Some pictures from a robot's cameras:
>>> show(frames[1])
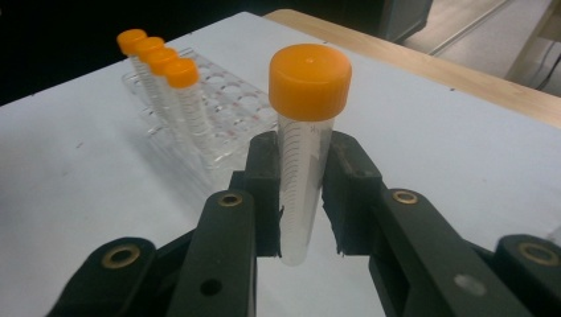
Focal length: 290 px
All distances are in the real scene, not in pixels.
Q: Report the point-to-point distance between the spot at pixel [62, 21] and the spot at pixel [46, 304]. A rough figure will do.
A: approximately 513 millimeters
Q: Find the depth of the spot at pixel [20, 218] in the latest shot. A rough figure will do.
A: approximately 252 millimeters
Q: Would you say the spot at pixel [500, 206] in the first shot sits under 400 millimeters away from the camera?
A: yes
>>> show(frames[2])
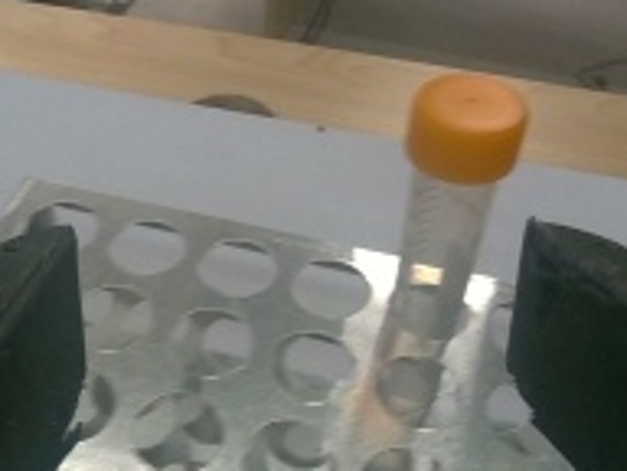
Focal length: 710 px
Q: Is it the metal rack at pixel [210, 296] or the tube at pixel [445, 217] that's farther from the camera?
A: the metal rack
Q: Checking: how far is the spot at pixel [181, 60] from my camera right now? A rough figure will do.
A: approximately 401 millimeters
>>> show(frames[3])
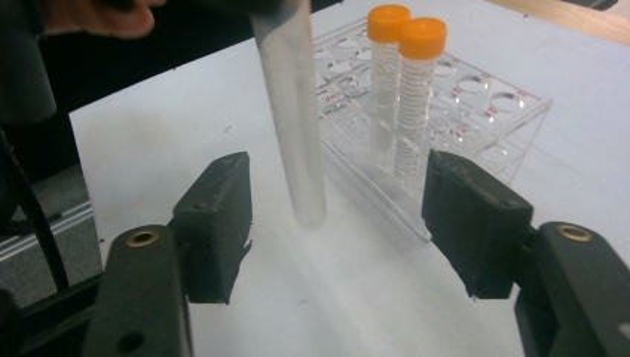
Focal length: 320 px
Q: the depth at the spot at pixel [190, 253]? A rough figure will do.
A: approximately 73 millimeters
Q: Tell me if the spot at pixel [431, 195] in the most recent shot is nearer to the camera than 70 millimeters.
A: no
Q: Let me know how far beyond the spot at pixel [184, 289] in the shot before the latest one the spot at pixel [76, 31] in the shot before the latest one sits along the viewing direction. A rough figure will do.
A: approximately 249 millimeters
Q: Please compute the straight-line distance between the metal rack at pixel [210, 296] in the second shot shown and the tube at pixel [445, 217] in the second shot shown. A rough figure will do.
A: approximately 57 millimeters
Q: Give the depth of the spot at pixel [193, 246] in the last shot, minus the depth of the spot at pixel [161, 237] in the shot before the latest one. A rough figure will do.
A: -104 millimeters
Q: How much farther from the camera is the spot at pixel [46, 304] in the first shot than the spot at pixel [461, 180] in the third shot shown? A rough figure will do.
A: 118 millimeters
